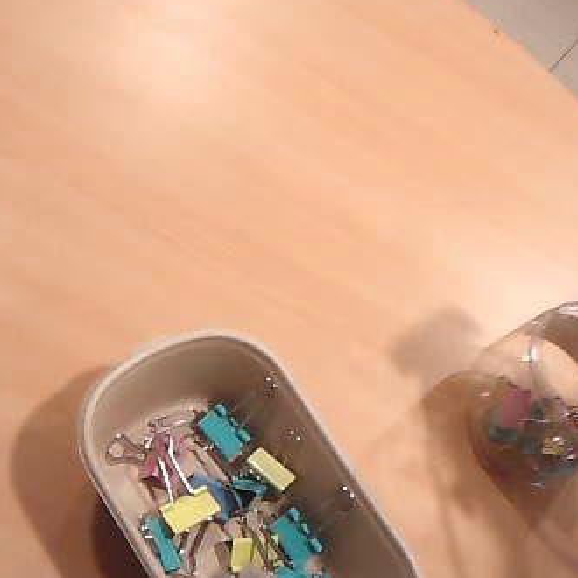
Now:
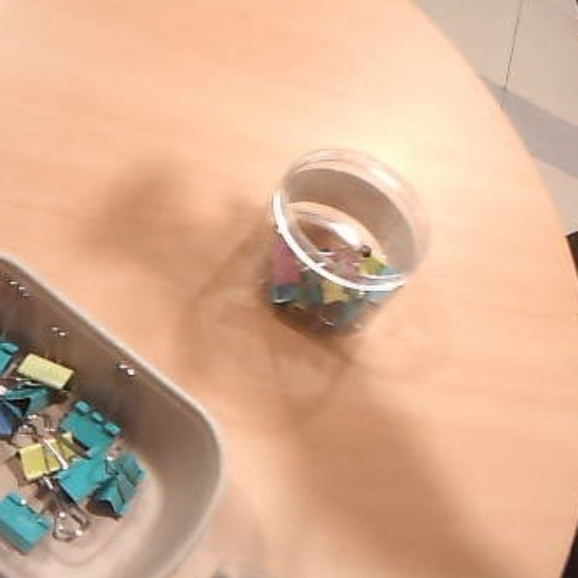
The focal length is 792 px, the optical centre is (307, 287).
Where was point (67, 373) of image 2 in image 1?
[289, 478]
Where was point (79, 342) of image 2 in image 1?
[310, 451]
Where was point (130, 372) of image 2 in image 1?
[351, 496]
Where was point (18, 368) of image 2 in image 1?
[246, 458]
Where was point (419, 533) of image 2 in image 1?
out of view
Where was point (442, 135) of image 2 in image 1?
out of view
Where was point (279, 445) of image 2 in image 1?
out of view
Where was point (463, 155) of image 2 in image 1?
out of view
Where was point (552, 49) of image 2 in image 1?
out of view
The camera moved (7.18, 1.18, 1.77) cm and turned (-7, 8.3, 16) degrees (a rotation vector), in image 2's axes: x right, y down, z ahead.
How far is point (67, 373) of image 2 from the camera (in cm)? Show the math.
In image 1: (289, 478)
Lens distortion: small
Corrected for the turn = (289, 478) rotated by (7, -8.3, -16) degrees = (216, 394)
Disparity in x = 216 - 67 = 149 px
Pixels from centre = 216 - 307 = -91 px
Depth = (focal length × move right - pixels from centre × move ahead) / disparity = (792 × 7.18 - (-91) × 1.77) / 149 = (5686.56 - (-161.07)) / 149 = 5847.63 / 149 = 39.2 cm
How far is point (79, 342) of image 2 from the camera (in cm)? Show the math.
In image 1: (310, 451)
Lens distortion: small
Corrected for the turn = (310, 451) rotated by (7, -8.3, -16) degrees = (228, 363)
Disparity in x = 228 - 79 = 149 px
Pixels from centre = 228 - 307 = -79 px
Depth = (focal length × move right - pixels from centre × move ahead) / disparity = (792 × 7.18 - (-79) × 1.77) / 149 = (5686.56 - (-139.83)) / 149 = 5826.39 / 149 = 39.1 cm
